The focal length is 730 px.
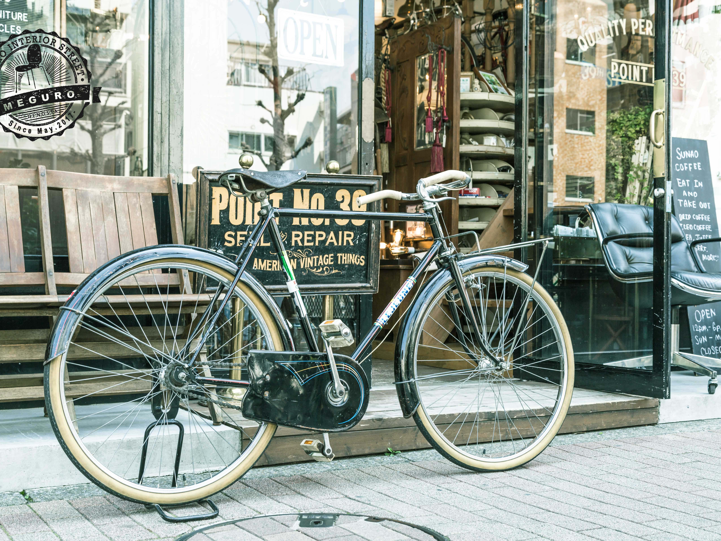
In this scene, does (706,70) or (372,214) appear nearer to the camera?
(372,214)

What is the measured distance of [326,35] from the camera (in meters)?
4.16

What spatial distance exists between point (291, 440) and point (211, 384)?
68cm

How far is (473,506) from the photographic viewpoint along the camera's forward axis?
8.59 ft

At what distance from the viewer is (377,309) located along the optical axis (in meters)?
6.32

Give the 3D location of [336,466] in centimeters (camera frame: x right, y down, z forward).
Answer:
(-10, 84, 313)

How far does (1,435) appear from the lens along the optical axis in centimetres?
288

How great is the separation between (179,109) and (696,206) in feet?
12.2

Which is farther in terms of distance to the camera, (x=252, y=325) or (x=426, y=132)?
(x=426, y=132)

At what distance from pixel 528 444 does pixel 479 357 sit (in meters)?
0.49

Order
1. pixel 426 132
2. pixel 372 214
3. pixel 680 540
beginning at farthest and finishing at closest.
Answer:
1. pixel 426 132
2. pixel 372 214
3. pixel 680 540

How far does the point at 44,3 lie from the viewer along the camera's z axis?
144 inches

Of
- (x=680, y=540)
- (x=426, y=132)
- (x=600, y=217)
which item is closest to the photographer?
(x=680, y=540)

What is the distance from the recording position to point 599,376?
4261 millimetres

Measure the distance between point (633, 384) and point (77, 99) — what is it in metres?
3.35

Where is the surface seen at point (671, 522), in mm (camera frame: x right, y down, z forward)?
(1049, 849, 2482)

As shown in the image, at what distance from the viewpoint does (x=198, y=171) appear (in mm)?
3451

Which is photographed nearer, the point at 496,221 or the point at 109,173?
the point at 109,173

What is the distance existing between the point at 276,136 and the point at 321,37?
2.08ft

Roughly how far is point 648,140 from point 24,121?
3390mm

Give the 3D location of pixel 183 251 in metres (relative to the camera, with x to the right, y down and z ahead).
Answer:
(-0.62, -0.07, 2.53)

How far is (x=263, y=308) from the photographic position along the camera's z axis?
2.66 m

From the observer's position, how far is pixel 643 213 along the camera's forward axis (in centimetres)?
427
